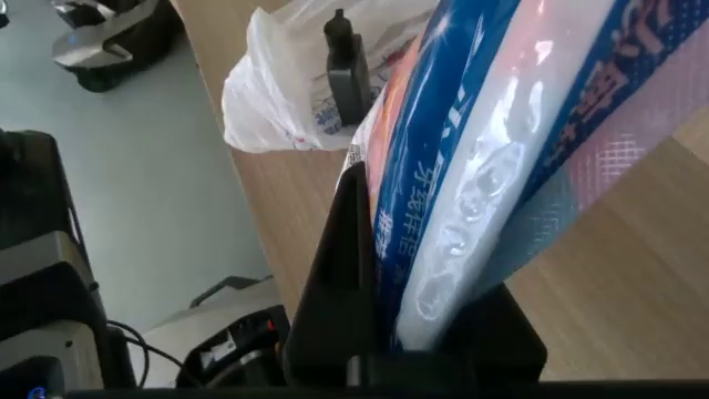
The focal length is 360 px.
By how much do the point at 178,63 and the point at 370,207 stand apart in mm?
2033

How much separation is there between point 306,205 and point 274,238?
57mm

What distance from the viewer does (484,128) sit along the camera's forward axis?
0.178 feet

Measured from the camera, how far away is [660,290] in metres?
0.358

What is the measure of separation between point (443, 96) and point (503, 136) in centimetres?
1.5

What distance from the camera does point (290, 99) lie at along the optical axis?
1.409 feet

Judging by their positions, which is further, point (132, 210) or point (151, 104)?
point (151, 104)

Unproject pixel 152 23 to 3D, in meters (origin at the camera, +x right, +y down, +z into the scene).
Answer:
(-0.923, -0.798, 1.650)

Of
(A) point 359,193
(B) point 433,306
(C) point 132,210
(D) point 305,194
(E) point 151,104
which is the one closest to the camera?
(B) point 433,306

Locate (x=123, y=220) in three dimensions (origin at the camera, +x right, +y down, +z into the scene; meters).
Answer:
(-0.899, 0.087, 1.406)

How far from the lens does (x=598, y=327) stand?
1.147ft

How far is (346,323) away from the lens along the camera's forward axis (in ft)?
0.235

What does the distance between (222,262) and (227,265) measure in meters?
0.027

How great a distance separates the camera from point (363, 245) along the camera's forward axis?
0.086 m

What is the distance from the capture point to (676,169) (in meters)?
0.413

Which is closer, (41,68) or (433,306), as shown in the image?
(433,306)

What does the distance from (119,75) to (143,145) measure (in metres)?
0.433

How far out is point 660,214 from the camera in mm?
391

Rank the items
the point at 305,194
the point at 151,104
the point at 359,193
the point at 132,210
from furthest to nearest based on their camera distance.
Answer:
the point at 151,104
the point at 132,210
the point at 305,194
the point at 359,193

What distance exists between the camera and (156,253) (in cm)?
132.2

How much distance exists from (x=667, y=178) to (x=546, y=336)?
23.6 centimetres

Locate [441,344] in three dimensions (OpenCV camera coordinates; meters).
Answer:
(0.017, 0.028, 0.070)

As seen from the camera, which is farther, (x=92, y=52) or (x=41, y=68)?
(x=41, y=68)
